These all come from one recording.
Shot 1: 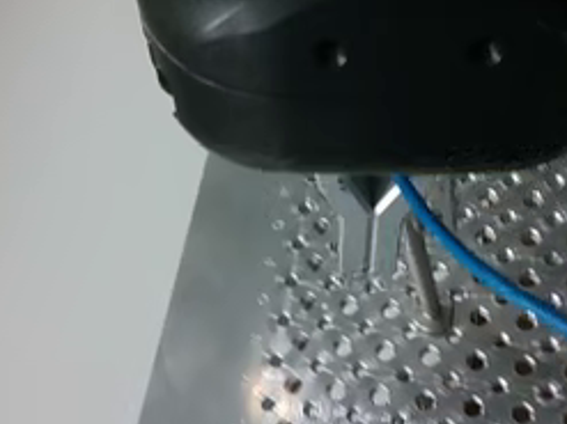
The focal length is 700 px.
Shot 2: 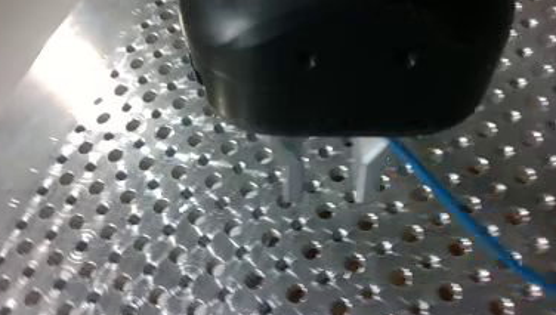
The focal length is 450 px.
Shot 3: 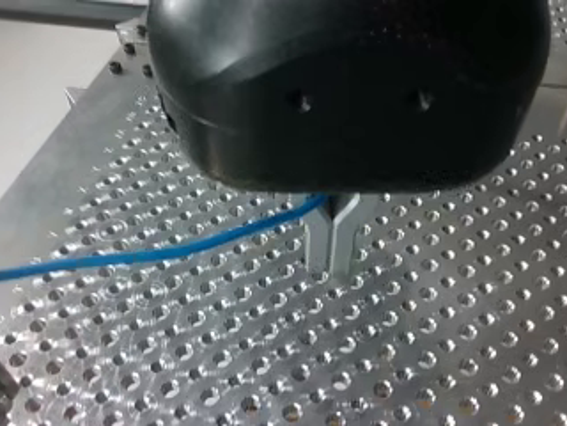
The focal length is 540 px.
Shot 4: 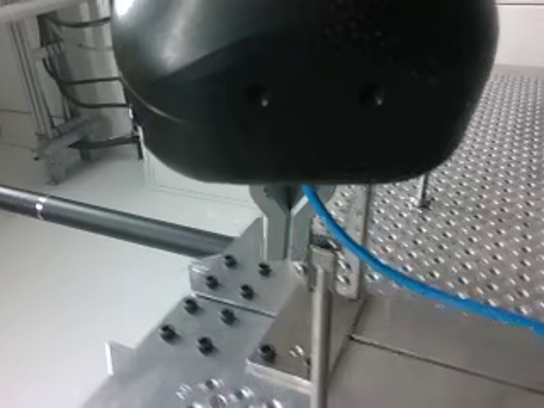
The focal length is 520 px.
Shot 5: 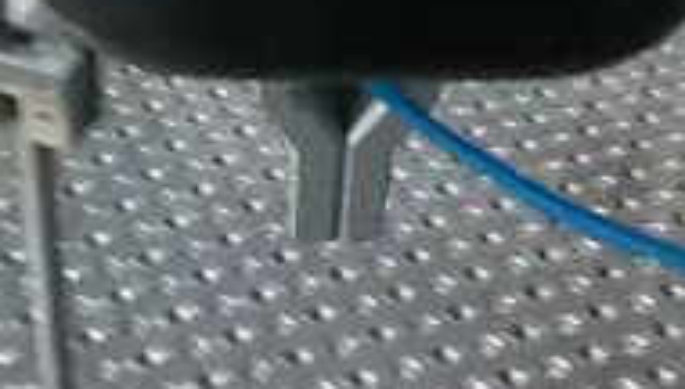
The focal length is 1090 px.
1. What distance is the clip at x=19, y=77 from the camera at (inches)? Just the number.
8.8
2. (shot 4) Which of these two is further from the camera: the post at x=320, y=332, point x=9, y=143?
point x=9, y=143
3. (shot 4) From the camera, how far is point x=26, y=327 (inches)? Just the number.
54.6
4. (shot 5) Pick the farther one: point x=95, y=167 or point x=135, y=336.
point x=95, y=167
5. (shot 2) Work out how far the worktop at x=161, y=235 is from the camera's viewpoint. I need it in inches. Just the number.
8.6
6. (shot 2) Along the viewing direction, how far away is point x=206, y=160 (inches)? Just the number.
9.2
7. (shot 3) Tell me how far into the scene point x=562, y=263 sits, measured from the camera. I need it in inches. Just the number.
12.1
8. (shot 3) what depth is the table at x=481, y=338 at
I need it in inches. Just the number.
10.8
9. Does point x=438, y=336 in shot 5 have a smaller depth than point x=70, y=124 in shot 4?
yes
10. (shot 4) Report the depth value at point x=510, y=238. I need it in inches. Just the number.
17.2
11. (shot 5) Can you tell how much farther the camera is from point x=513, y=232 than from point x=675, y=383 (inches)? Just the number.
2.0
